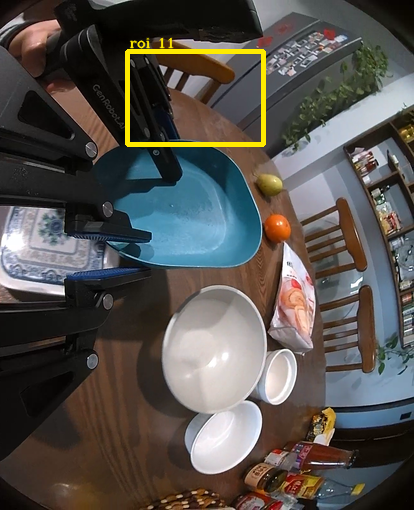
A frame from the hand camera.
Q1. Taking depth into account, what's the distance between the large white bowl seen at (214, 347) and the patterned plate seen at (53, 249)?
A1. 22.4 centimetres

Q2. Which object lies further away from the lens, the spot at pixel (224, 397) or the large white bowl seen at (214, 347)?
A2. the large white bowl seen at (214, 347)

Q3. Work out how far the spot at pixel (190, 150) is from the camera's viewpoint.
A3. 17.1 centimetres

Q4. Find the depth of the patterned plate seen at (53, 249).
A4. 16.6 centimetres

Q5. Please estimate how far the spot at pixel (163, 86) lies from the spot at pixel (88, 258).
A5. 19.1 centimetres

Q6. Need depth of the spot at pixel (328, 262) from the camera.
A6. 111.0 centimetres

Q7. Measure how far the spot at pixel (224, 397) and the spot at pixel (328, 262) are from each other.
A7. 127.6 centimetres

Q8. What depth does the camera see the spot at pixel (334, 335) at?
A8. 75.1 centimetres

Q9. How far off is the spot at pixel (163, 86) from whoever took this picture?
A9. 13.6 centimetres

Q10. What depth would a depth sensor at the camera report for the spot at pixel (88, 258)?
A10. 18.6 centimetres

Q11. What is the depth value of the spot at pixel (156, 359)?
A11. 19.7 centimetres

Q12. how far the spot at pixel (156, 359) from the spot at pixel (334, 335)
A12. 98.2 centimetres

